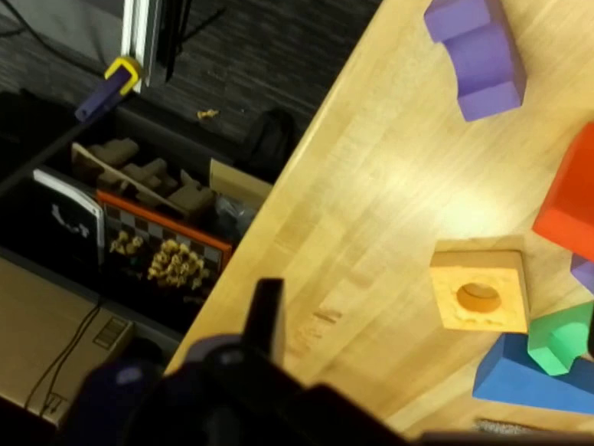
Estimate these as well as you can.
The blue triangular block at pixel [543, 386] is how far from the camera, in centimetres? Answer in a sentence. The range from the camera to the blue triangular block at pixel [543, 386] is 50.3 centimetres.
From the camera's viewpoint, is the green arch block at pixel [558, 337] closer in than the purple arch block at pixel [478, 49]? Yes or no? No
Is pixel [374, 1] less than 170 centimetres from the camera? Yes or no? Yes
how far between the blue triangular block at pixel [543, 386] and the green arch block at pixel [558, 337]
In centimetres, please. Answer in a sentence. Between the blue triangular block at pixel [543, 386] and the green arch block at pixel [558, 337], the distance is 5.6 centimetres.
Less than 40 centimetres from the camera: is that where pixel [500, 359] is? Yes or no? No
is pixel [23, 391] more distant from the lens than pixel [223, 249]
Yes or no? No
